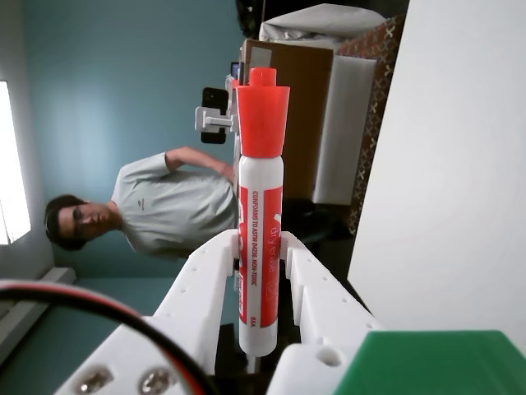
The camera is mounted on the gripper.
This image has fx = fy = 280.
how wide would u say the red marker is
Use millimeters. Roughly is fine.
21 millimeters
Estimate depth: the red marker. Use millimeters. Roughly is fine.
138 millimeters
Estimate the physical length of the red marker from the picture. Use millimeters. Roughly is fine.
151 millimeters
